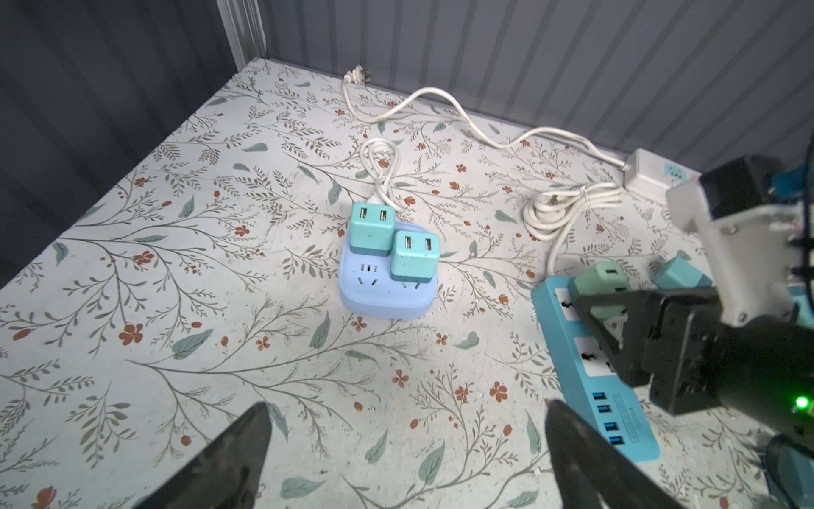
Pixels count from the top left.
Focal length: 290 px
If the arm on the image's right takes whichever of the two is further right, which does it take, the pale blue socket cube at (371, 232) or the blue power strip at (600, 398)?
The blue power strip.
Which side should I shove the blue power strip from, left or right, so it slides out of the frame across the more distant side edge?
Right.
